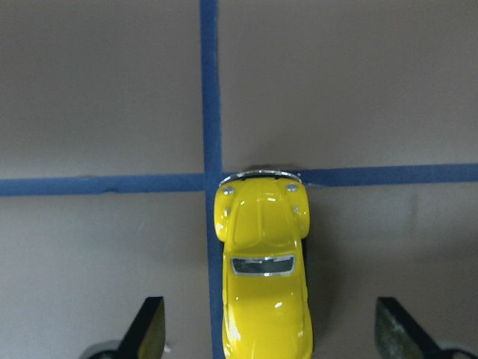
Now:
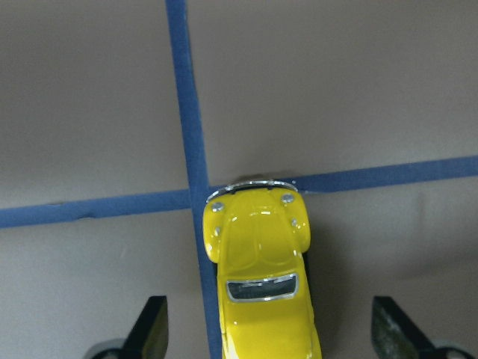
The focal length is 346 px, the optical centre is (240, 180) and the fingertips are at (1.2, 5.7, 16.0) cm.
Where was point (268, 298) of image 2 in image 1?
[267, 274]
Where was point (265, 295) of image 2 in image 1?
[265, 271]
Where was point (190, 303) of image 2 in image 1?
[196, 277]
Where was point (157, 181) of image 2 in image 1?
[176, 164]
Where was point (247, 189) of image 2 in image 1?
[256, 177]
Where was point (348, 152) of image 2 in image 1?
[351, 151]
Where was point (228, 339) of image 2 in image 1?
[229, 310]
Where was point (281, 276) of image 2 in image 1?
[280, 256]
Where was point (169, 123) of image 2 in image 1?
[192, 112]
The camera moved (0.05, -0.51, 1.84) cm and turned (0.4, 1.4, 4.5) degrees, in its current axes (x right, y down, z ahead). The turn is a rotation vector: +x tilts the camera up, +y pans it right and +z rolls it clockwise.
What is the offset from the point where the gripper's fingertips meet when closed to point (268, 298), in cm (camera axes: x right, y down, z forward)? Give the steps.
Match in image 1: (267, 274)
Lens distortion: small
With the camera's turn undone = (267, 274) rotated by (-0.4, -1.4, -4.5) degrees = (266, 274)
Parallax in y = 274 - 298 = -24 px
Pixels from centre = 274 - 180 = 94 px
Depth = (focal length * move down - pixels from centre * move ahead) / parallax = (346 * (-0.51) - 94 * 1.84) / (-24) = (-176.46 - 172.96) / (-24) = -349.42 / (-24) = 14.6 cm
Right of the camera = (x - centre x) * depth / focal length = (268 - 240) * 14.6 / 346 = 1.2 cm
Down from the camera = (y - centre y) * depth / focal length = (298 - 180) * 14.6 / 346 = 5.0 cm
From the fingertips = (right, down, depth) - fingertips = (1.2, 5.0, 14.6) - (1.2, 5.7, 16.0) = (0.0, -0.7, -1.4) cm
Would the fingertips close on that exact spot? maybe
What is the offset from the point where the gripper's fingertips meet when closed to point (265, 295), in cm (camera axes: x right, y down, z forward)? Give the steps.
Match in image 1: (265, 271)
Lens distortion: small
With the camera's turn undone = (265, 271) rotated by (-0.4, -1.4, -4.5) degrees = (264, 272)
Parallax in y = 272 - 295 = -23 px
Pixels from centre = 272 - 180 = 92 px
Depth = (focal length * move down - pixels from centre * move ahead) / parallax = (346 * (-0.51) - 92 * 1.84) / (-23) = (-176.46 - 169.28) / (-23) = -345.74 / (-23) = 15.0 cm
Right of the camera = (x - centre x) * depth / focal length = (265 - 240) * 15.0 / 346 = 1.1 cm
Down from the camera = (y - centre y) * depth / focal length = (295 - 180) * 15.0 / 346 = 5.0 cm
From the fingertips = (right, down, depth) - fingertips = (1.1, 5.0, 15.0) - (1.2, 5.7, 16.0) = (-0.1, -0.7, -1.0) cm
Would the fingertips close on that exact spot? yes
